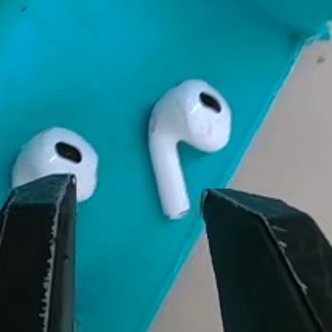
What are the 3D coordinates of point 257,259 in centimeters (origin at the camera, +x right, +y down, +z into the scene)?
(1.1, 1.2, 8.0)

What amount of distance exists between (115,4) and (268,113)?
5.1 centimetres

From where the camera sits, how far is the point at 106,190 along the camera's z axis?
0.521ft

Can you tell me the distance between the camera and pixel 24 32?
0.15 m

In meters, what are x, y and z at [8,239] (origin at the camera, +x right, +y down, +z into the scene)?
(-0.019, 0.009, 0.073)

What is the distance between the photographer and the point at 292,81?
17.4 cm

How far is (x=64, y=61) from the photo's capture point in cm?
15.3

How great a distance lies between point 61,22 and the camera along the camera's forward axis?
15.2cm

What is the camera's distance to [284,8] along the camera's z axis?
6.42 inches

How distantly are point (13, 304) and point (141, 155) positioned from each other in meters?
0.10

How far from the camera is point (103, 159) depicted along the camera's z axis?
0.16m

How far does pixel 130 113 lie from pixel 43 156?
0.03 meters

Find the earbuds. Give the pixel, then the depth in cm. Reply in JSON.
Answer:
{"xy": [187, 135], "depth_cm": 15.3}

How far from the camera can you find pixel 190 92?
152 millimetres
